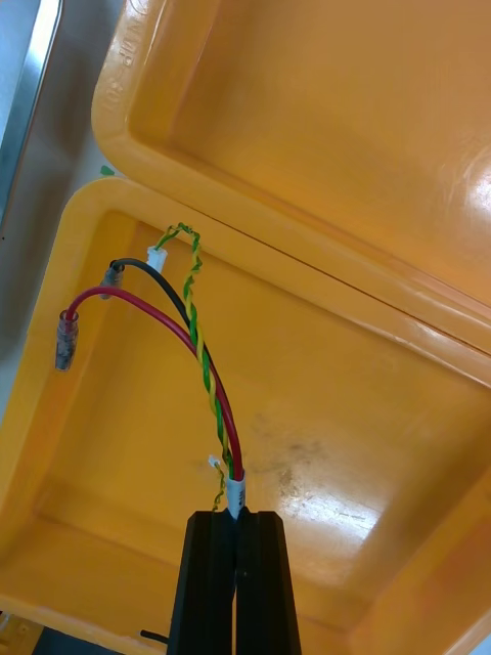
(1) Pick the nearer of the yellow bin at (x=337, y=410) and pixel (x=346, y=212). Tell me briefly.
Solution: That's pixel (x=346, y=212).
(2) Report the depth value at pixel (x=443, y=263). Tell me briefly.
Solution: Pixel (x=443, y=263) sits about 0.247 metres away.
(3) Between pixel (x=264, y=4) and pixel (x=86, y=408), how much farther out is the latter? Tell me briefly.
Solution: Estimated 0.085 metres.
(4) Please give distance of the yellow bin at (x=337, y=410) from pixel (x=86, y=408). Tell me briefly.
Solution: About 0.180 metres, straight-line.
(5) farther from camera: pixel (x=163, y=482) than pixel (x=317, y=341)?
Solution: Yes.
